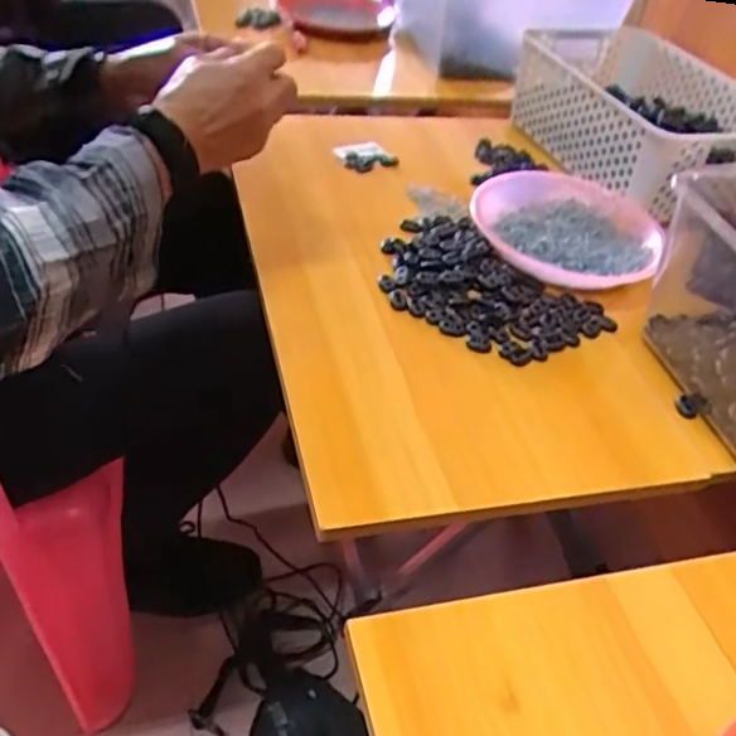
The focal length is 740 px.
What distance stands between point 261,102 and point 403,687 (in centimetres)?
43.1

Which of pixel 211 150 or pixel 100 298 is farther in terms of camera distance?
pixel 211 150

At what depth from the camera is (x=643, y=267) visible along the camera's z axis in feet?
2.357

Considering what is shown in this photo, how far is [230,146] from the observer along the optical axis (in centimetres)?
57.2

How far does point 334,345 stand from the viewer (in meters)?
0.597

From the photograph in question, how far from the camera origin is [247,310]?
0.646m

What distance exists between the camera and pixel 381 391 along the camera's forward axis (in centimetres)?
56.0

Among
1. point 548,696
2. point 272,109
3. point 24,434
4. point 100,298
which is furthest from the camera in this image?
point 24,434

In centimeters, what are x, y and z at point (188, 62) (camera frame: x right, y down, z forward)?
(-13.4, -22.8, 55.2)

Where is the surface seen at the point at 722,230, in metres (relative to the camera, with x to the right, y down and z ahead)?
(0.250, -0.097, 0.520)

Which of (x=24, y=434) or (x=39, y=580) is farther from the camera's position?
(x=24, y=434)

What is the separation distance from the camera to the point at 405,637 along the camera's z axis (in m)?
0.417

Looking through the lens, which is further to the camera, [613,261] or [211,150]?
[613,261]

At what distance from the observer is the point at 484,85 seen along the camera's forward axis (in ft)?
3.652

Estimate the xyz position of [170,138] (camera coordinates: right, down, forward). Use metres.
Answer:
(-0.136, -0.158, 0.509)

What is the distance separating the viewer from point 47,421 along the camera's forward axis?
746 mm

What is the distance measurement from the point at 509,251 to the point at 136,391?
0.390 metres

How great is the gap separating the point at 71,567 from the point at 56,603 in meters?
0.037

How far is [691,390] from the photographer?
0.602m

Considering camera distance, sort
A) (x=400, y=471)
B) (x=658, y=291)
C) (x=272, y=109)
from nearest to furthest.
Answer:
1. (x=400, y=471)
2. (x=272, y=109)
3. (x=658, y=291)

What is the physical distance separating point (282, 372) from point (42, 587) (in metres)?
0.309

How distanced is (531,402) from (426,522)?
14.8 centimetres

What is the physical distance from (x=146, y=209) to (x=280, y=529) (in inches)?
26.94
